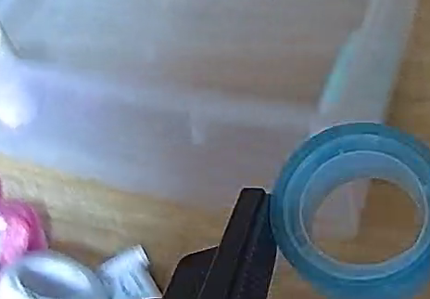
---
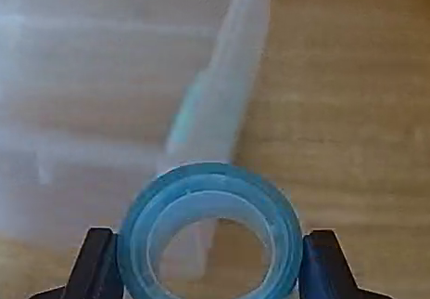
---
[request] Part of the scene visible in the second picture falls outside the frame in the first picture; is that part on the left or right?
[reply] Right.
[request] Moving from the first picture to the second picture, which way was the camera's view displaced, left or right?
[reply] Right.
